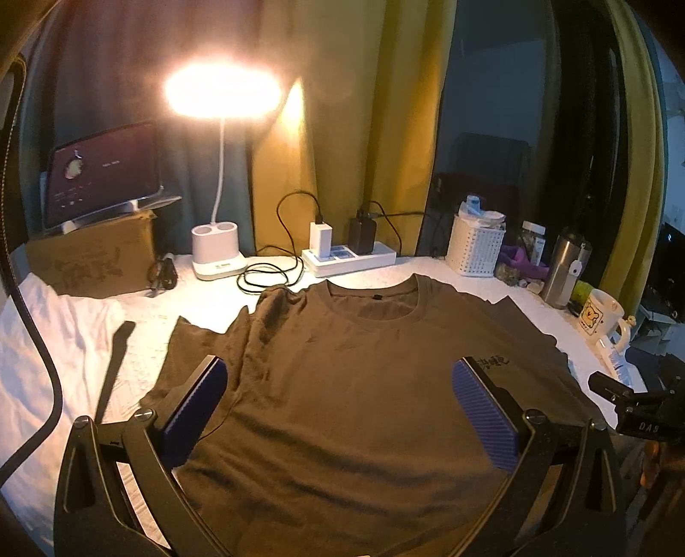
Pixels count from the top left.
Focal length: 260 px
> I wonder if the lamp at x=215, y=246 is further away from the camera than the white table at x=141, y=326. Answer yes or no.
yes
> Between the brown T-shirt at x=351, y=386 and the spot at pixel x=335, y=207, which is nearer the lens? Reply in plain English.
Going with the brown T-shirt at x=351, y=386.
> Need depth of the spot at pixel x=210, y=391 from the camera. Reply in plain English.
Looks like 87 millimeters.
> Please estimate how far the white table at x=141, y=326 lies from the spot at pixel x=335, y=207. Reply in plain English.
About 406 millimeters apart.
